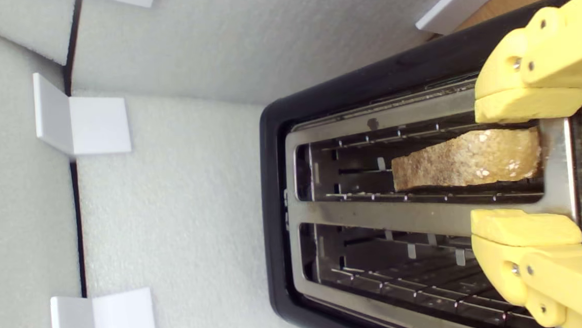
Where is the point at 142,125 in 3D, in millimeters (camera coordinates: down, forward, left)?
(-51, 494, 195)

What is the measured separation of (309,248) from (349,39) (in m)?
0.303

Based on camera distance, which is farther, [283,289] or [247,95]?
[247,95]

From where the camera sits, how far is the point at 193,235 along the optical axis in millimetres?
466

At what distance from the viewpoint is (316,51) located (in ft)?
1.761

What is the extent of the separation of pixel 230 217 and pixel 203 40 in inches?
8.87

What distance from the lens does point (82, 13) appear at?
375mm

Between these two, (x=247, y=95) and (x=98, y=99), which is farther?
(x=247, y=95)

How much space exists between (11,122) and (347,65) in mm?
438

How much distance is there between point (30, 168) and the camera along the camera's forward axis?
356 millimetres

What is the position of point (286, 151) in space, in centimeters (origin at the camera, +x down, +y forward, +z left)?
(-1.4, 42.5, 0.5)

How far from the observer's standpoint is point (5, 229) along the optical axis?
305mm

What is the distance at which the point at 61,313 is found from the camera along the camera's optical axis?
1.058 ft

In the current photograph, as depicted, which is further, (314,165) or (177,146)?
(177,146)

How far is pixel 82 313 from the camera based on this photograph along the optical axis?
0.351m

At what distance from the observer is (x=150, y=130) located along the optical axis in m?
0.497

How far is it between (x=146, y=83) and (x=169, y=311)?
28.6 centimetres
